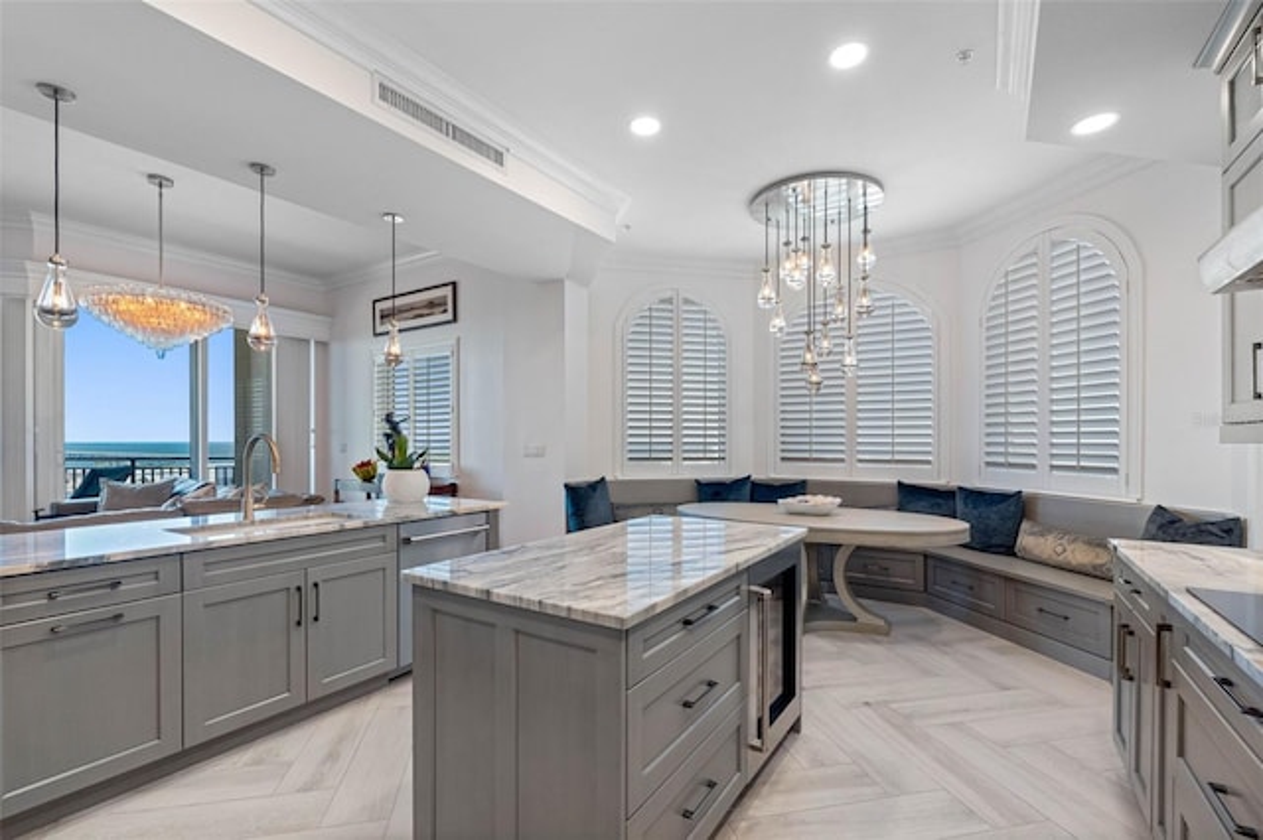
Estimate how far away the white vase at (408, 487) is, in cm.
366.0
